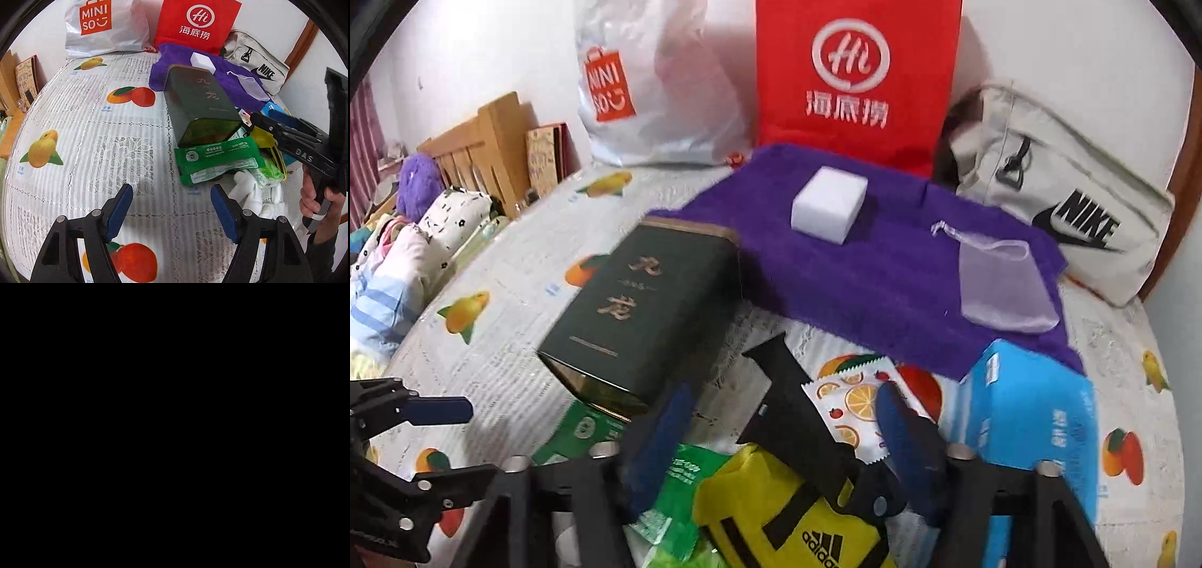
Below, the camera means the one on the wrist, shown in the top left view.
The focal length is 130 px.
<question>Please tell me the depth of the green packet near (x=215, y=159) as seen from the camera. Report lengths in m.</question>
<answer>0.17 m</answer>
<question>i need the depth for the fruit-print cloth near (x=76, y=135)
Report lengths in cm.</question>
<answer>15 cm</answer>
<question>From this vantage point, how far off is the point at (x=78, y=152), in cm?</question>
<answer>14 cm</answer>
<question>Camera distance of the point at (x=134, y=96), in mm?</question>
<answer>209 mm</answer>
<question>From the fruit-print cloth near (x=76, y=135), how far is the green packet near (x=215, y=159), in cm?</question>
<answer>19 cm</answer>
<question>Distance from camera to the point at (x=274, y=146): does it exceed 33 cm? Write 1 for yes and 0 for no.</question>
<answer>0</answer>
